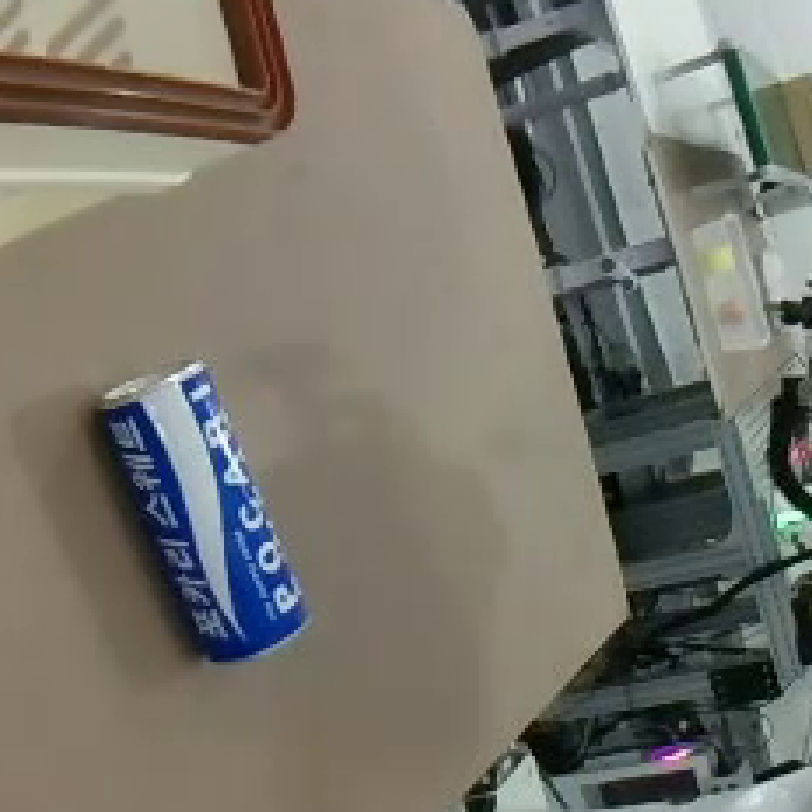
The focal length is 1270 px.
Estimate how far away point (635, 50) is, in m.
2.690
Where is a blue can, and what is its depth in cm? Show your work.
Position in the image: (197, 502)
Endpoints: (145, 378), (262, 652)
Span in pixels = √((262 - 145)² + (652 - 378)²) = 298 px
Physical span ≈ 13.5 cm
Distance = focal length × physical span / span in pixels = 1270 × 13.5 / 298 = 57.5 cm
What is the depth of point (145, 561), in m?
0.567
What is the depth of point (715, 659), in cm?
303.0
